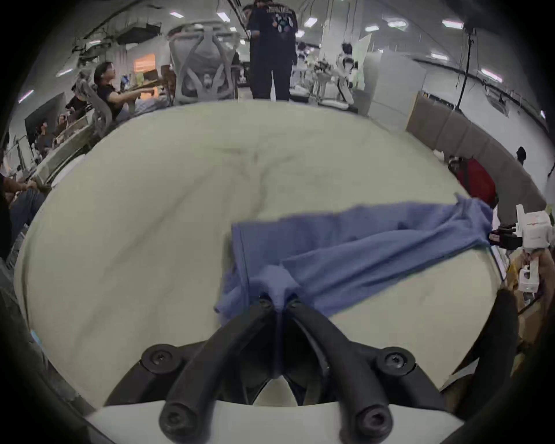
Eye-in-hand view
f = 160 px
[request] I'd like the distance from the camera to the spot at pixel (201, 242). [metres] Round it.
[reply] 0.16
[request] I'd like the distance from the camera to the spot at pixel (358, 183). [metres] Round it.
[reply] 0.25
[request] I'd like the distance from the camera to the spot at pixel (194, 109). [metres] Round it.
[reply] 0.59
[request] I'd like the distance from the camera to the spot at pixel (145, 244). [metres] Round it.
[reply] 0.15
[request] I'd like the distance from the camera to the spot at pixel (388, 301). [metres] Round it.
[reply] 0.13
[request] I'd like the distance from the camera to the spot at pixel (239, 230). [metres] Round it.
[reply] 0.15
